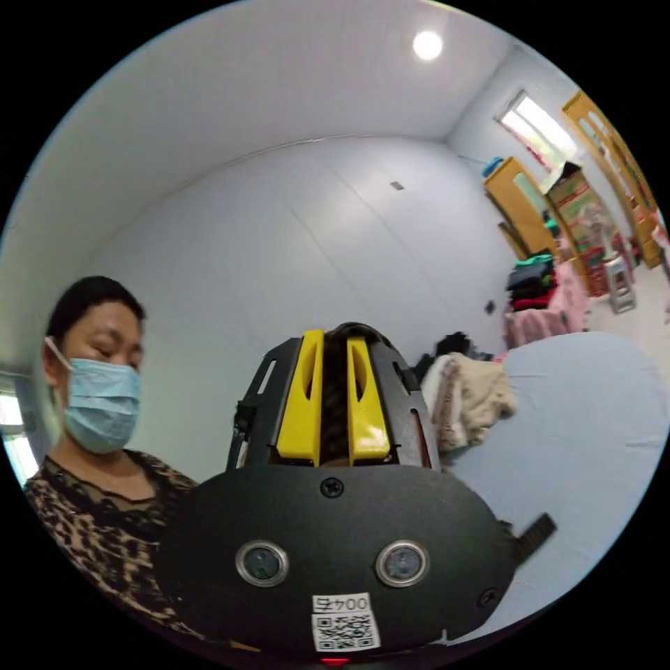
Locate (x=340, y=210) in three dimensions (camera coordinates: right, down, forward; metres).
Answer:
(0.044, -0.893, 1.172)

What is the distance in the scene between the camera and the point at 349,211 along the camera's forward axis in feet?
3.900

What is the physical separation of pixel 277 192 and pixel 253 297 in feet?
2.579

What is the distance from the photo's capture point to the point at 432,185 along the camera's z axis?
4.765 feet

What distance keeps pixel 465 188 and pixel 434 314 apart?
1.867m

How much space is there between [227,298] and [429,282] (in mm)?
1322

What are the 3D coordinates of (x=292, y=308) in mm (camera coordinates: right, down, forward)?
(-230, -166, 1026)

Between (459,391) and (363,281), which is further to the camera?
(363,281)

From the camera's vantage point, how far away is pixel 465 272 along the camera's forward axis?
4.534 ft

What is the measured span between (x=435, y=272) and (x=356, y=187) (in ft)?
2.970

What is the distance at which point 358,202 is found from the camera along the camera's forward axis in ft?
3.994

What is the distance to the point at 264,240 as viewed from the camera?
1017mm

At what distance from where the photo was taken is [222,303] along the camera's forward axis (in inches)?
36.35

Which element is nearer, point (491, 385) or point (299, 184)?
point (491, 385)

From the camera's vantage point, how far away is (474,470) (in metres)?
0.524

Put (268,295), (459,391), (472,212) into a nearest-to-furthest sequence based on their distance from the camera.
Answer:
1. (459,391)
2. (268,295)
3. (472,212)

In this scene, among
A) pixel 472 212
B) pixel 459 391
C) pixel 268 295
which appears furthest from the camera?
pixel 472 212

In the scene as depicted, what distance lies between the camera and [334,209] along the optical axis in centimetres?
116.2

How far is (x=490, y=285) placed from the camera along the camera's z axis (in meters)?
1.439

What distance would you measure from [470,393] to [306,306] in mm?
910

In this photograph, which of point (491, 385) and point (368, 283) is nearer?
point (491, 385)

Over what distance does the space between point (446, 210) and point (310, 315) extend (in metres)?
1.676

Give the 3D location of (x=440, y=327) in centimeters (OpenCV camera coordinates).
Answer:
(74.4, -8.4, 125.1)
